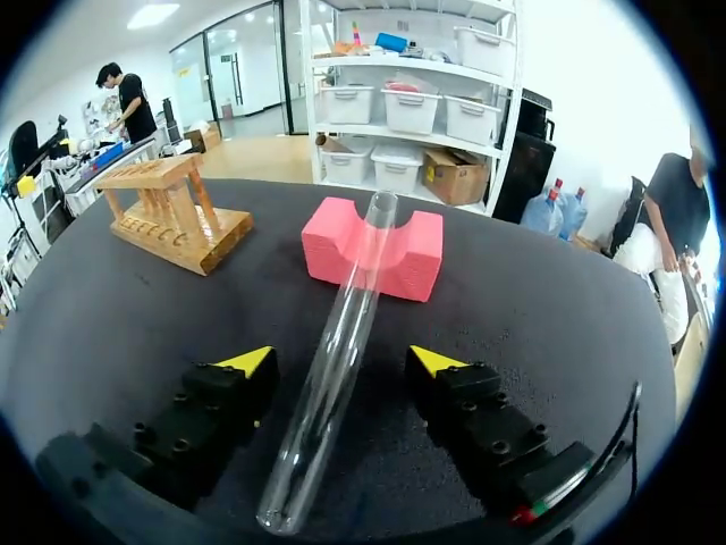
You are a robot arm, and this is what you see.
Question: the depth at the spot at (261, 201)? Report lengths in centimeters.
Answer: 24 centimeters or so.

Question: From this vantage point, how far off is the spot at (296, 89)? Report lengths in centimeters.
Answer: Depth: 269 centimeters.

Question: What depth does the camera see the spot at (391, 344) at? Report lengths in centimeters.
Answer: I'd say 12 centimeters.

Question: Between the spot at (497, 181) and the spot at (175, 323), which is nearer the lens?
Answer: The spot at (175, 323) is in front.

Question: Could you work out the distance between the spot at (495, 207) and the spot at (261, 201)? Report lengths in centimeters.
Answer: 160 centimeters or so.

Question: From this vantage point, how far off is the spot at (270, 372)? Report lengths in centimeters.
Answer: About 9 centimeters from the camera.

